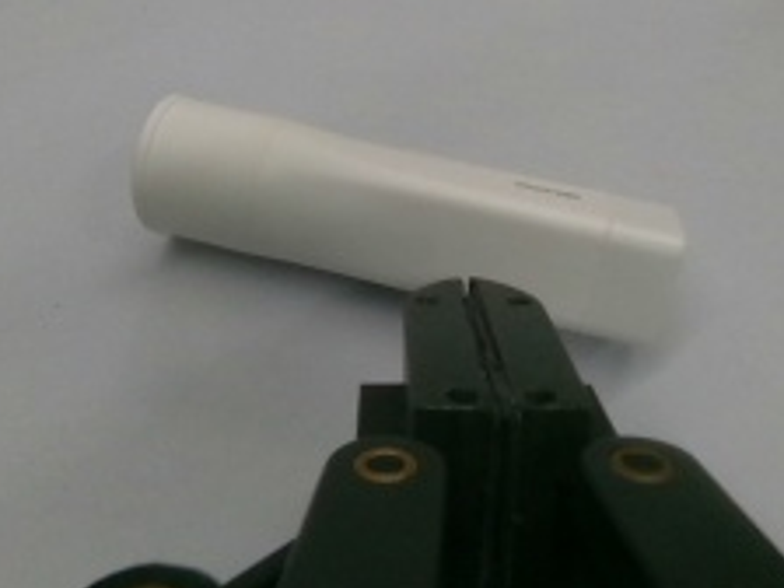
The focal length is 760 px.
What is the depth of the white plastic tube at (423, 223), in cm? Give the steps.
True size ≈ 9.1 cm
Edge pixels: (138, 159), (674, 280)
Size in pixels = √((674 - 138)² + (280 - 159)²) = 549 px
Distance from the camera = focal length × true size / size in pixels = 760 × 9.1 / 549 = 12.6 cm
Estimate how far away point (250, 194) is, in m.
0.129
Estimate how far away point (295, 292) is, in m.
0.139
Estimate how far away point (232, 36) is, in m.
0.172
